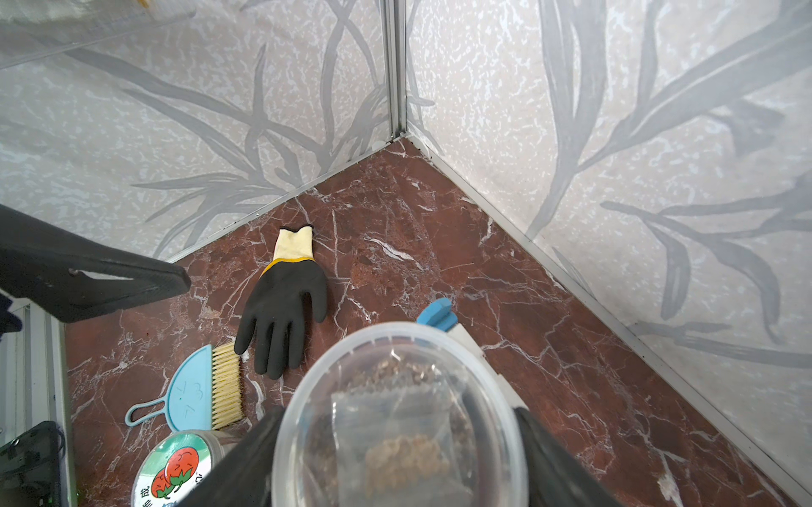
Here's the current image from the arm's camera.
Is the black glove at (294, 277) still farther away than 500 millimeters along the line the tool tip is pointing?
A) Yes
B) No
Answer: B
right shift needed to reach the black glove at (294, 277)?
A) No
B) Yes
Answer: A
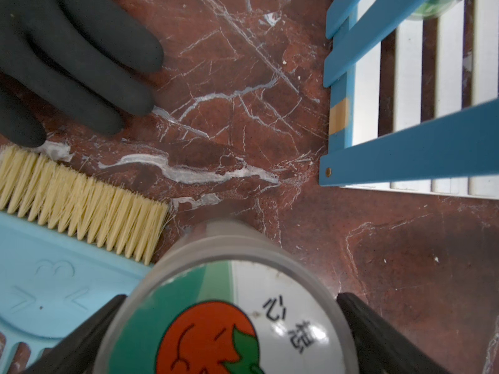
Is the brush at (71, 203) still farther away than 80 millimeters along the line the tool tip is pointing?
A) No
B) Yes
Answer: A
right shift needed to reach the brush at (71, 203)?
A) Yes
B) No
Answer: B
